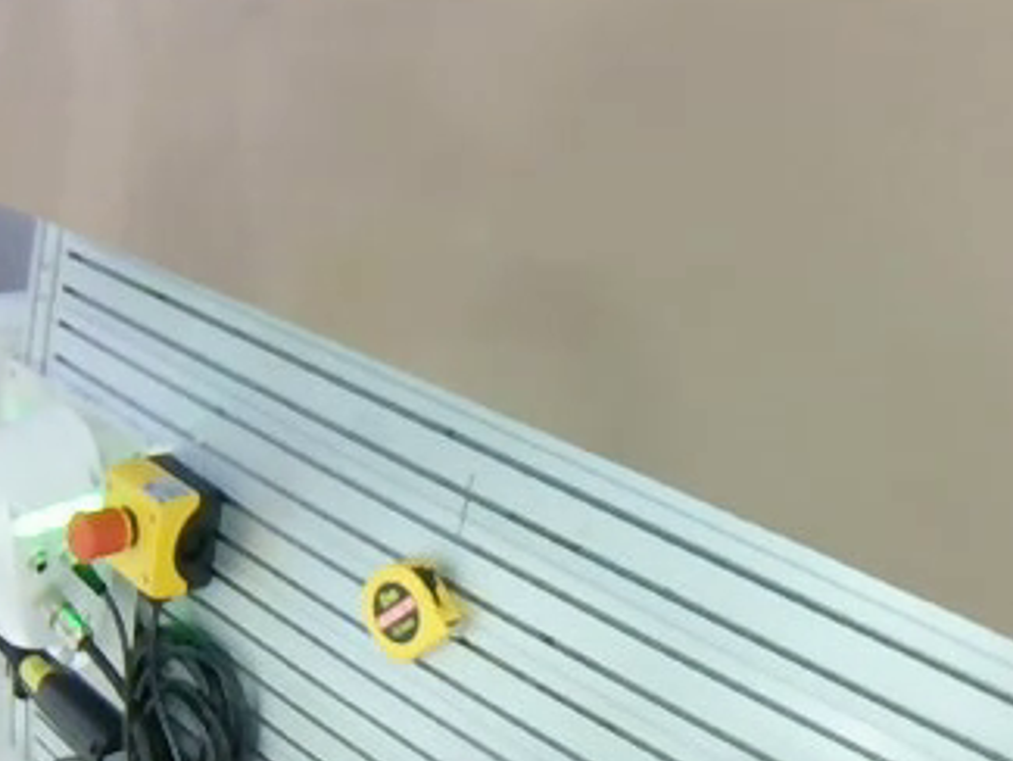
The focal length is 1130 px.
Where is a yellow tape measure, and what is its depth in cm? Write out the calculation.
Position in the image: (409, 603)
Edges: (384, 568), (432, 648)
Span in pixels = sqrt((432 - 384)^2 + (648 - 568)^2) = 93 px
Physical span: about 5.7 cm
Distance = focal length * physical span / span in pixels = 1130 * 5.7 / 93 = 69.3 cm
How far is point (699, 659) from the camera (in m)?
0.60
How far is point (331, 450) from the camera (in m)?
0.72
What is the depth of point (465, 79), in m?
0.44
